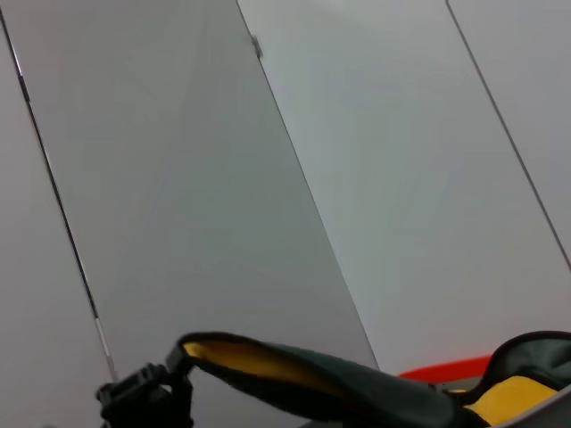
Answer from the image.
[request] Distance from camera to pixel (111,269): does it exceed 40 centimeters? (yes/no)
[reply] yes
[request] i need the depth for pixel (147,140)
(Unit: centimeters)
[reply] 85.3 centimeters
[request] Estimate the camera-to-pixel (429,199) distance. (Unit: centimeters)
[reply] 78.0 centimeters
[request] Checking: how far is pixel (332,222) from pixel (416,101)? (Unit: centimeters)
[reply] 24.9 centimeters
